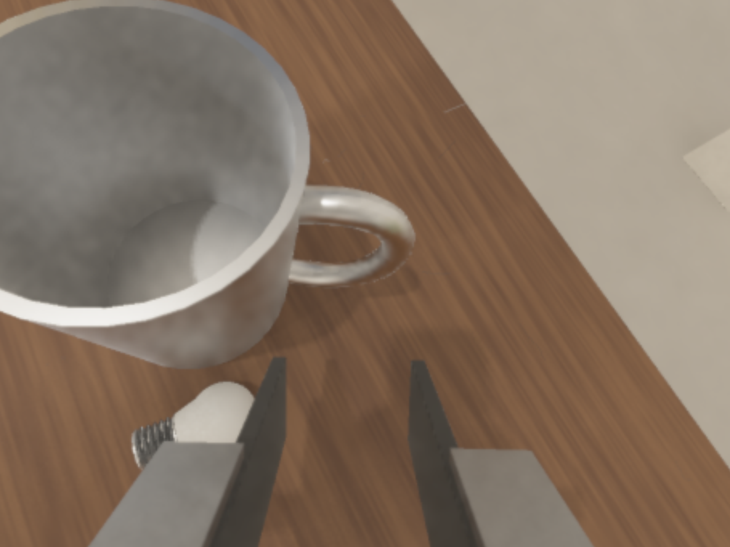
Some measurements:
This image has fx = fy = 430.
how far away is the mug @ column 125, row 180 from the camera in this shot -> 15.1 centimeters
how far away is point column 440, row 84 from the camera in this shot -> 24.0 centimeters
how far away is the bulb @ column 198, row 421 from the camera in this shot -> 14.9 centimeters
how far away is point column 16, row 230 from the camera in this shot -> 10.6 centimeters
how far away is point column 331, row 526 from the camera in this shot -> 17.0 centimeters
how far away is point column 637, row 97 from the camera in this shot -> 150.5 centimeters
